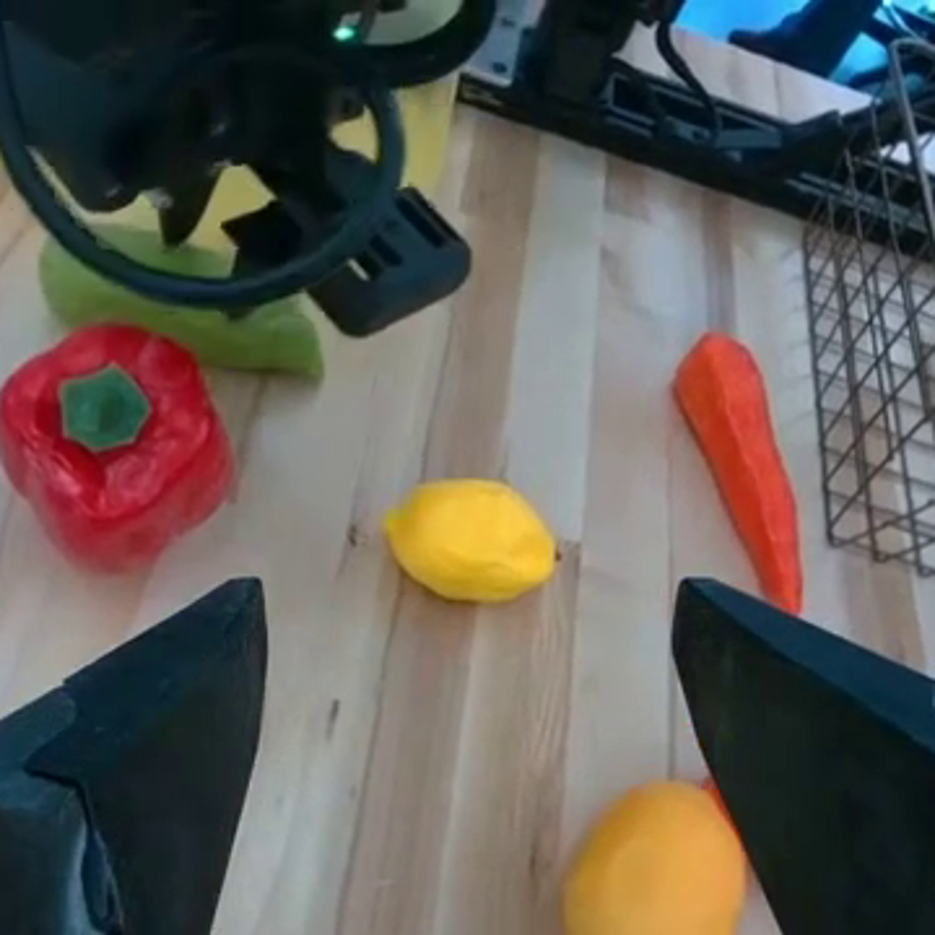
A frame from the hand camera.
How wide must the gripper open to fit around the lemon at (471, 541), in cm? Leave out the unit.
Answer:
4.7
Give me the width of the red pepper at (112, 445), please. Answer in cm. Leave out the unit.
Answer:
6.9
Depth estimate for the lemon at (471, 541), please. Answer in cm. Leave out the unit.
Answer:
32.4
